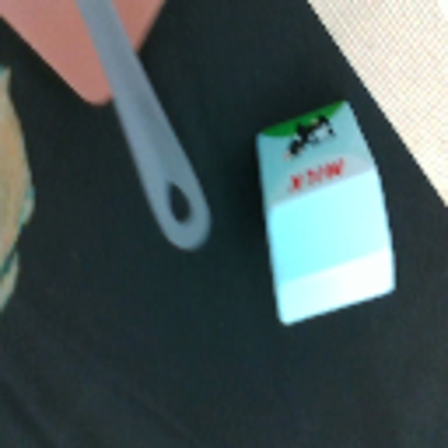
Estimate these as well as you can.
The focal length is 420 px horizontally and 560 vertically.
Edge to edge, the block at pixel x=323, y=218 spans 5.1 cm.
Seen from the camera, the block at pixel x=323, y=218 lies at a depth of 19.5 cm.
